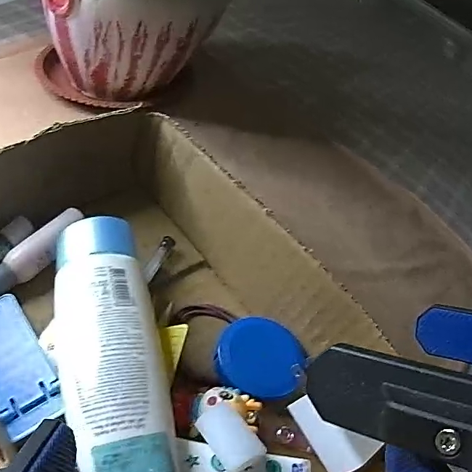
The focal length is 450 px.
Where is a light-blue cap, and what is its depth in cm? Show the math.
Location: (96, 237)
Edge pixels: (56, 245), (132, 234)
Apparent span = sqrt((132 - 56)^2 + (245 - 234)^2) = 77 px
Real span ≈ 4.4 cm
Distance from the camera = focal length * real span / apparent span = 450 * 4.4 / 77 = 25.7 cm
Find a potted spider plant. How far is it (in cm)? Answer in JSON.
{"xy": [134, 17], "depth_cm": 30.0}
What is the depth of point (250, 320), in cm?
26.2
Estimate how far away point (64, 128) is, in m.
0.256
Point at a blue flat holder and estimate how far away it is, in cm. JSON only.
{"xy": [4, 361], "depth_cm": 21.8}
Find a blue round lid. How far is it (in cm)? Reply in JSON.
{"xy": [262, 354], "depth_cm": 25.4}
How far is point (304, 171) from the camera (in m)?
0.401
